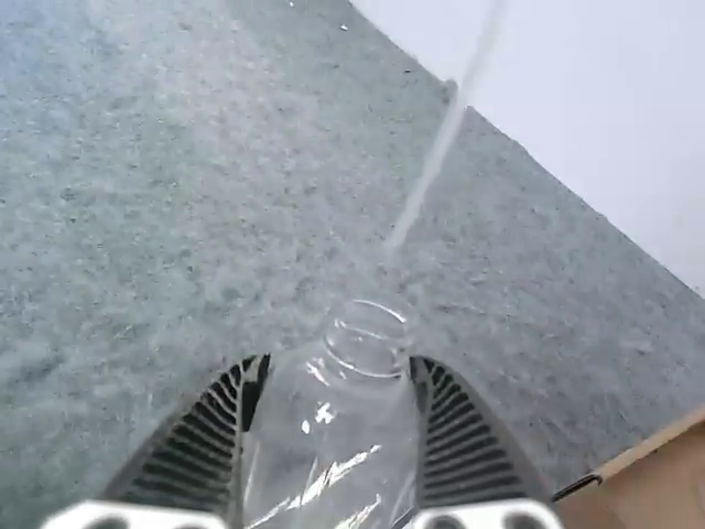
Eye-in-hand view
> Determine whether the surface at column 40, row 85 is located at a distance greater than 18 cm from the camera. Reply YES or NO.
YES
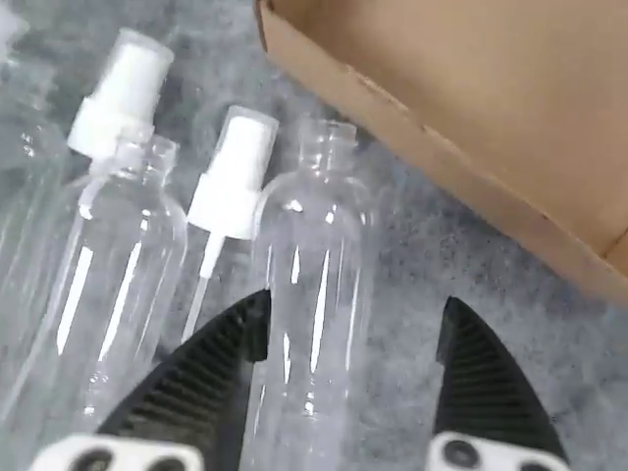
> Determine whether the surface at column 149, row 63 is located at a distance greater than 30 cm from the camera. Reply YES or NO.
NO
